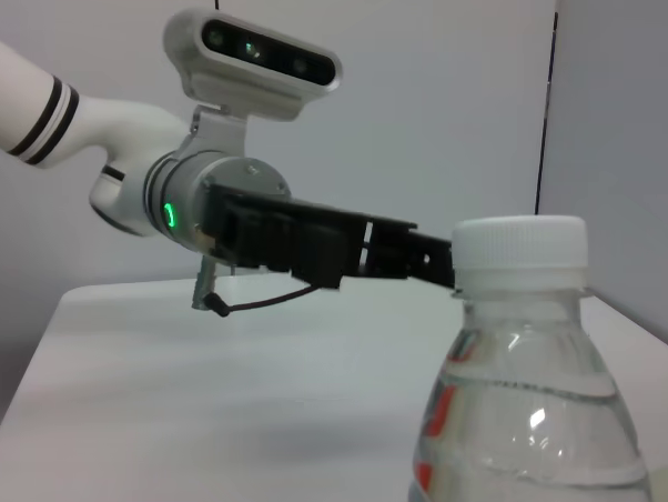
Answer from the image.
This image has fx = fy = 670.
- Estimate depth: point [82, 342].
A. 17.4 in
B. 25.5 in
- B
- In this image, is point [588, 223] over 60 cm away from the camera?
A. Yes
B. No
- A
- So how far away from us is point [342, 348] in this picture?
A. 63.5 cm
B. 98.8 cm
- A
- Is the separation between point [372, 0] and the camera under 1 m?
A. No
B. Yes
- B
